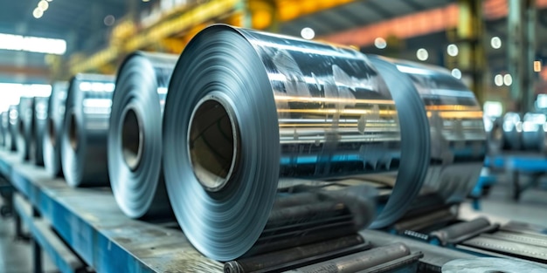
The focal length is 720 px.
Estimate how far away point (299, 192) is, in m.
3.199
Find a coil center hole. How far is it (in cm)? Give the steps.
Location: (212, 144)
Edge pixels: (211, 97), (214, 191)
Span in the image = √((214 − 211)² + (191 − 97)²) = 94 px
True span ≈ 50.0 cm
Distance = focal length × true span / span in the image = 720 × 50.0 / 94 = 383.0 cm
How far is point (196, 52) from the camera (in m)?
3.690
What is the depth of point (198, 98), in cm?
369.1
